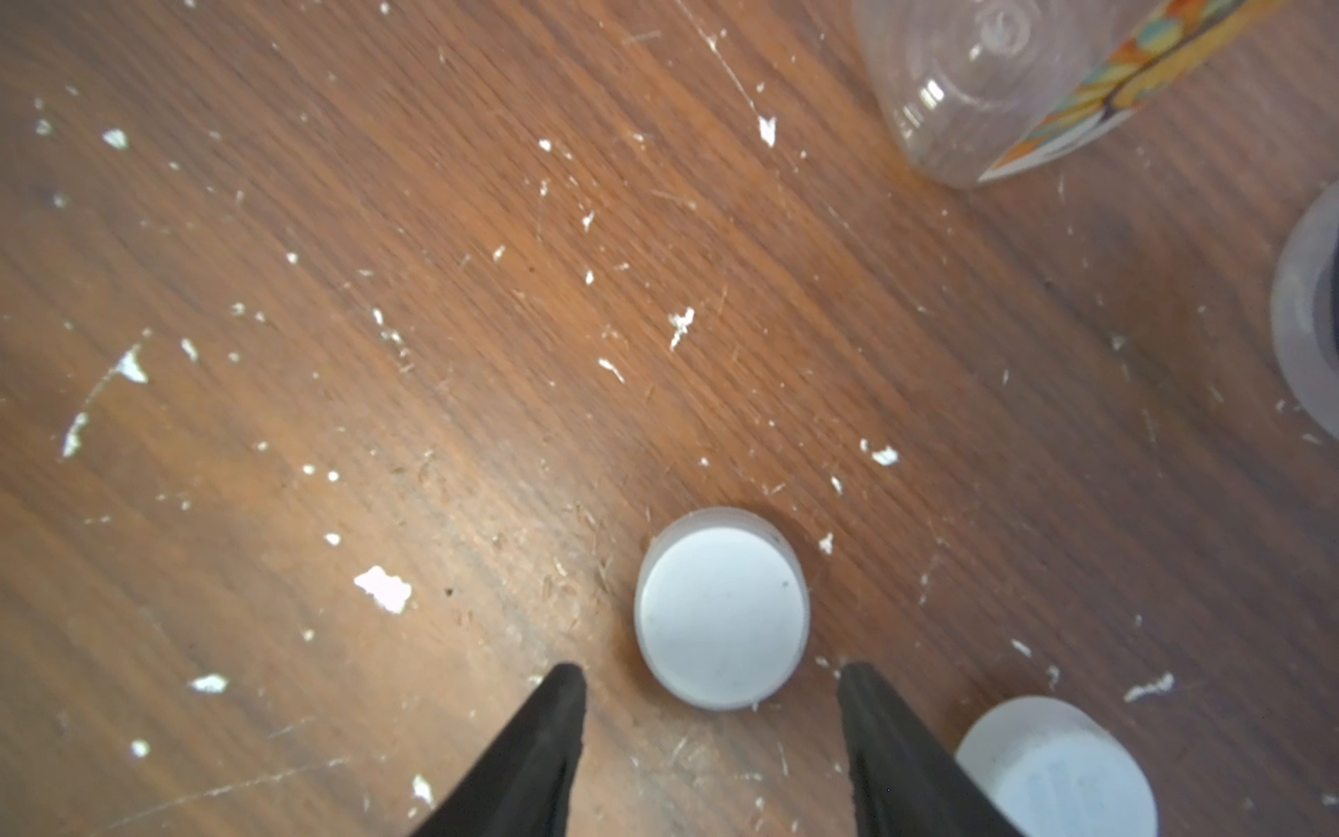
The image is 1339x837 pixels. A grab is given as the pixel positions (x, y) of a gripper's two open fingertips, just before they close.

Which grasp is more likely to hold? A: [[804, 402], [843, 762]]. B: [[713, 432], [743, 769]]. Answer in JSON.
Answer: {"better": "B", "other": "slips"}

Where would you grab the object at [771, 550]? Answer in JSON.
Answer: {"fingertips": [[596, 631], [848, 566]]}

